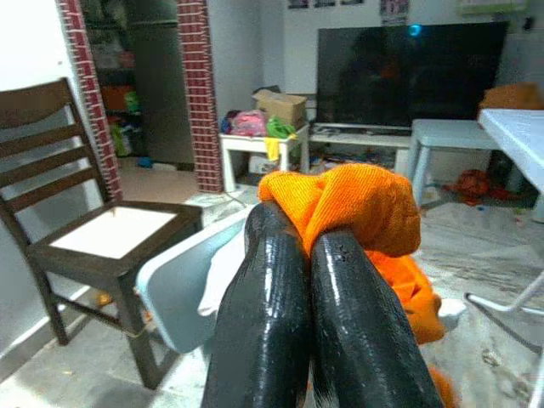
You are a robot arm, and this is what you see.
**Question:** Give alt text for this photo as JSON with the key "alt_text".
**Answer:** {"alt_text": "Black gripper fingers holding an orange cloth in a room with a dark chair, tables and a large screen"}

**Question:** Roughly how much farther back than the orange cloth at 365,200 is point 144,383? Reply in plain English.
**Answer:** The range offset of point 144,383 beyond the orange cloth at 365,200 is 95.7 cm.

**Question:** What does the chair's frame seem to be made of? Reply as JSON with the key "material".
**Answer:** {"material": "wood"}

**Question:** what's the real distance the orange cloth at 365,200 to point 498,314
Reply in plain English.
**Answer:** Straight-line distance, the orange cloth at 365,200 to point 498,314: 148.9 cm.

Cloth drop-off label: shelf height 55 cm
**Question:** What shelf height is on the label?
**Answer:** The label gives a shelf height of 55 cm.

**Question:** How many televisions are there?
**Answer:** There is one television.

